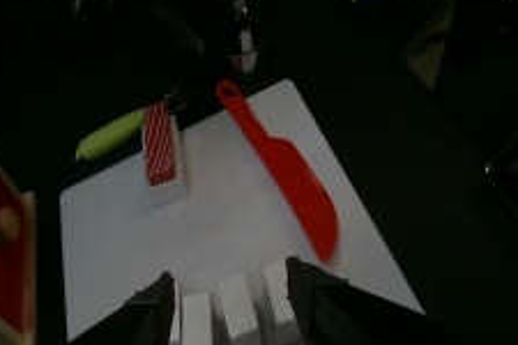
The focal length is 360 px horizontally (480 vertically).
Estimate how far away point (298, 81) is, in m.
0.402
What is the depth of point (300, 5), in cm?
46.3
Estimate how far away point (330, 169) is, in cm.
34.2
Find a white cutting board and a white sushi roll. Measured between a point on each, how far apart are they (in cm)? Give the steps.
White cutting board: at (148, 240), depth ≈ 34.2 cm
White sushi roll: at (235, 327), depth ≈ 25.0 cm
Difference across the image ≈ 9.0 cm
Depth difference = 34.2 - 25.0 = 9.2 cm
Total distance = √(difference across the image² + depth difference²) = √(9.0² + 9.2²) = 12.9 cm
